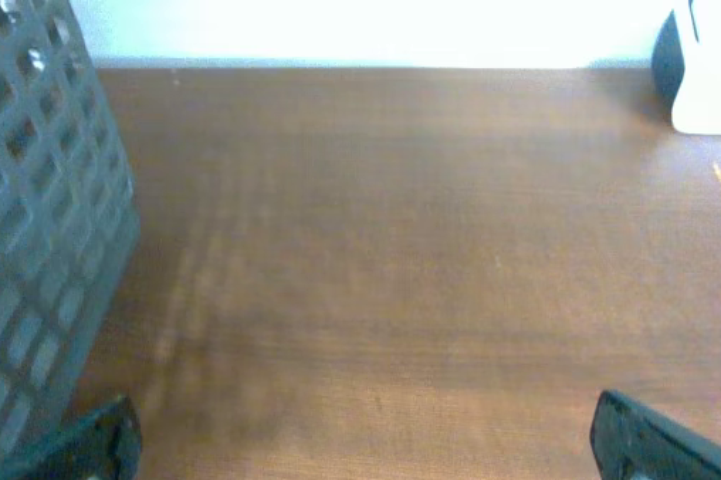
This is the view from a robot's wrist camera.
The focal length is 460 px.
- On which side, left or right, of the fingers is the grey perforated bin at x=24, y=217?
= left
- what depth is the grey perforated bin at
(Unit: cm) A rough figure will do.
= 23
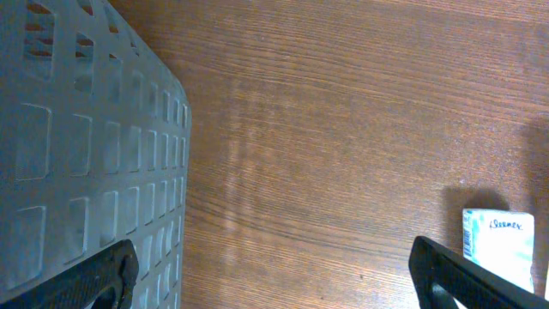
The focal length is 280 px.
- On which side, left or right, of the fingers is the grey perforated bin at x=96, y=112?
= left
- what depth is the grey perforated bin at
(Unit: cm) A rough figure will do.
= 14
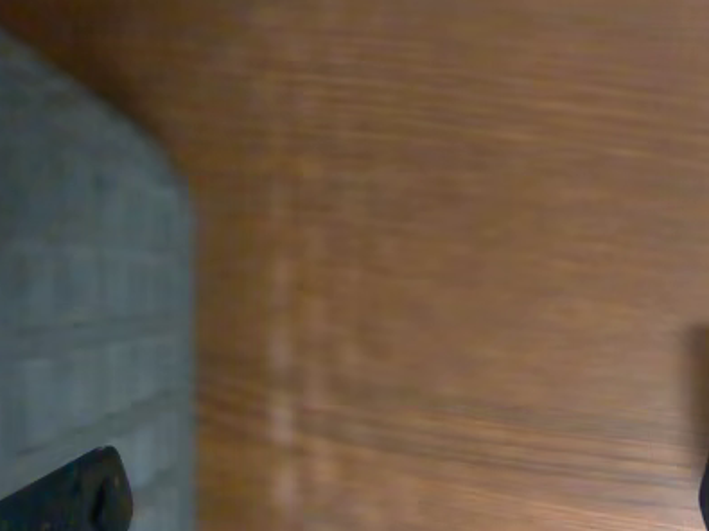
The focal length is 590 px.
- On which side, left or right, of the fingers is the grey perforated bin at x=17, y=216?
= left
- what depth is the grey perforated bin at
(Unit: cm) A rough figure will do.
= 20
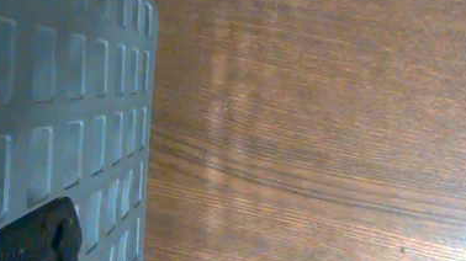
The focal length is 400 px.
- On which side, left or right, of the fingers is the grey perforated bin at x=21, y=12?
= left
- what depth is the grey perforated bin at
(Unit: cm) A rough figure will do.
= 13
